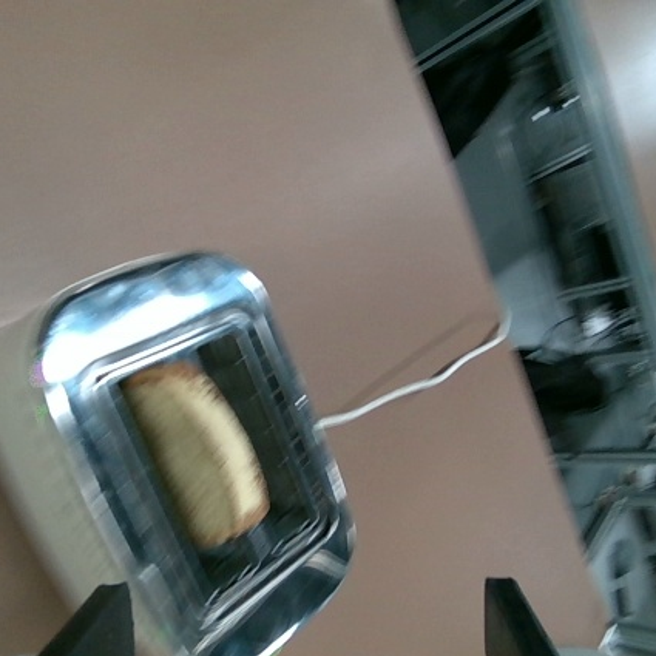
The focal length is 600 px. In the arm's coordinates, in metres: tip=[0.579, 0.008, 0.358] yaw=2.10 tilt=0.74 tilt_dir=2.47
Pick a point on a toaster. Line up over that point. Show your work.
Toaster: at (8, 402)
Spot straight below the gripper: (63, 523)
Offset right in the image ≈ -0.026 m
Offset up in the image ≈ 0.070 m
Image right, in the arm's axes = (cos(yaw), sin(yaw)) = (cos(2.10), sin(2.10)) = (-0.505, 0.863)
Image up, in the arm's axes = (-sin(yaw), cos(yaw)) = (-0.863, -0.505)
Move = offset right · image right + offset up · image up = -0.026 · (-0.505, 0.863) + 0.070 · (-0.863, -0.505) = (-0.047, -0.058) m
Target = tip + move = (0.579, 0.008) + (-0.047, -0.058) = (0.532, -0.050) m
Length of the move = √((-0.047)² + (-0.058)²) = 0.075 m
Lined up already (within 0.02 m)? 0.075 ≥ 0.02, so no
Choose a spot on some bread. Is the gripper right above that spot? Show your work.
Bread: at (195, 457)
Spot straight below the gripper: (63, 523)
Offset right in the image ≈ 0.056 m
Offset up in the image ≈ 0.036 m
Image right, in the arm's axes = (cos(yaw), sin(yaw)) = (cos(2.10), sin(2.10)) = (-0.505, 0.863)
Image up, in the arm's axes = (-sin(yaw), cos(yaw)) = (-0.863, -0.505)
Move = offset right · image right + offset up · image up = 0.056 · (-0.505, 0.863) + 0.036 · (-0.863, -0.505) = (-0.059, 0.030) m
Target = tip + move = (0.579, 0.008) + (-0.059, 0.030) = (0.520, 0.038) m
Length of the move = √((-0.059)² + 0.030²) = 0.066 m
Lined up (within 0.02 m)? 0.066 ≥ 0.02, so no
